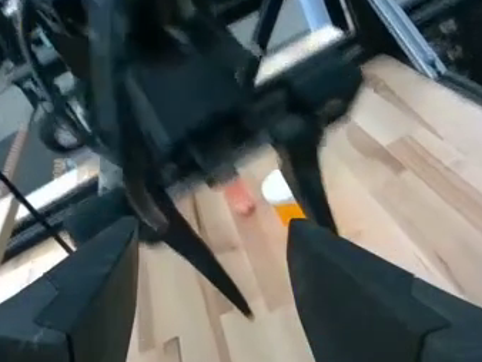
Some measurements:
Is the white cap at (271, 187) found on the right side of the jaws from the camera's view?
Yes
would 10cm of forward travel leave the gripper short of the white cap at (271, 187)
Yes
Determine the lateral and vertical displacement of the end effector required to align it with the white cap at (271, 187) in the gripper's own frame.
Right: 7.9cm; down: 11.4cm
